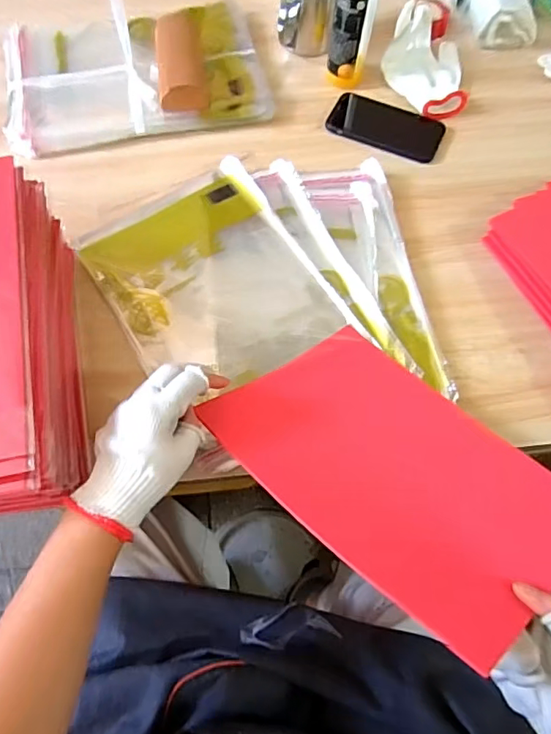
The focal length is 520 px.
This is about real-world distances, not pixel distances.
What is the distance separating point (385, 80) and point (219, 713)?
0.80m

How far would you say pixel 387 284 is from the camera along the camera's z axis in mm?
597

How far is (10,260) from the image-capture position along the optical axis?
0.43 metres

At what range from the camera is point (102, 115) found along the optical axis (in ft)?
2.27

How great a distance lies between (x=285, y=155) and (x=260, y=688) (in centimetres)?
60.3

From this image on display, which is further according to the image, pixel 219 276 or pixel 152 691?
pixel 219 276

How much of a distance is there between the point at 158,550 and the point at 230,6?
29.95 inches

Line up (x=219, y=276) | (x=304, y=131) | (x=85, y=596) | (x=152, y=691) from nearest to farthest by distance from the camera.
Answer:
(x=85, y=596) → (x=152, y=691) → (x=219, y=276) → (x=304, y=131)

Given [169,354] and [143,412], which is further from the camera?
[169,354]

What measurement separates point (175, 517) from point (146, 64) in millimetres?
620

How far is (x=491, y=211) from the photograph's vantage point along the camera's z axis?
2.095 ft

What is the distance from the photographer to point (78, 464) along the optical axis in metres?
0.47

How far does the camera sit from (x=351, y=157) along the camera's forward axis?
67.3cm

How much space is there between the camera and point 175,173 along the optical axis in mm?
670

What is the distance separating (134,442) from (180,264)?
0.905 ft

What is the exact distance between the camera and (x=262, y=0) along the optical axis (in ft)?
2.56

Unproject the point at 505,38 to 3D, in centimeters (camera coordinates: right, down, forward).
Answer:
(32.7, -46.7, 77.3)

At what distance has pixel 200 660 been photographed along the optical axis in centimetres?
46.9

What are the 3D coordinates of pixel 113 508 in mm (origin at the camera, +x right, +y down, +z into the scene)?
(-122, 106, 384)

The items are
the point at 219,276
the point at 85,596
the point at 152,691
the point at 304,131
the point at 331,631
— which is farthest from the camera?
the point at 304,131

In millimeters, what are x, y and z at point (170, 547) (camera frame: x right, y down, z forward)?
(-123, 212, 599)

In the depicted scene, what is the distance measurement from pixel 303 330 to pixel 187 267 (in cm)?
15.7

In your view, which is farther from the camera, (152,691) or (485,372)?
(485,372)
